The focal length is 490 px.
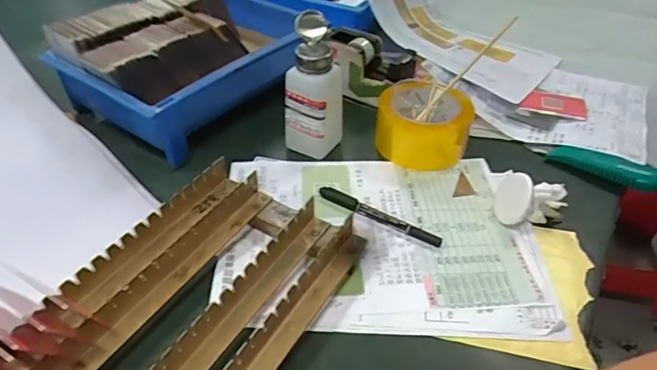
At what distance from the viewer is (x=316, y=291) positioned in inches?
15.95

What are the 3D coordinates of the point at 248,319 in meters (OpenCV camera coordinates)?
(-0.064, 0.108, 0.394)

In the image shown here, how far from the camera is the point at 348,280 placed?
440mm

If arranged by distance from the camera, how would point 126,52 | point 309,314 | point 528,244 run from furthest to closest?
point 126,52
point 528,244
point 309,314

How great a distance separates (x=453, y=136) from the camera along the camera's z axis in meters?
0.54

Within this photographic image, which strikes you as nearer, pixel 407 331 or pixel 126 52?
pixel 407 331

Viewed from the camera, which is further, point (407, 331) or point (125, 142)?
point (125, 142)

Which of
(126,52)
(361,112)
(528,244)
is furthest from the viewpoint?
(361,112)

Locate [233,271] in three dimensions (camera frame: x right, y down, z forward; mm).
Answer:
(-86, 78, 441)

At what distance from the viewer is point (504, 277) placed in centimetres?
44.3

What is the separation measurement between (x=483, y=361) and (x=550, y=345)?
2.24 inches

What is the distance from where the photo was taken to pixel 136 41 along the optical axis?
54.9 centimetres

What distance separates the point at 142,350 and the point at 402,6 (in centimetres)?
59.9

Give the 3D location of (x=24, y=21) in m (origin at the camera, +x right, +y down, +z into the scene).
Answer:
(-0.516, -0.279, 0.830)

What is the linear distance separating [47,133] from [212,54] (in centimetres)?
20.4

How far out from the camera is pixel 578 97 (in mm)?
666

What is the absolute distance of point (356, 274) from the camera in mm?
446

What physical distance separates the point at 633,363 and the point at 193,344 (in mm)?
296

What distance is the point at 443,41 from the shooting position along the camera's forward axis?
0.75m

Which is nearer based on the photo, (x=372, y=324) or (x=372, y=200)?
(x=372, y=324)

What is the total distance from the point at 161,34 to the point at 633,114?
0.60 metres

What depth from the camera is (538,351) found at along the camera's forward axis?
1.285 ft

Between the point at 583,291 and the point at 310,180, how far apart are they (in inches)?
11.24
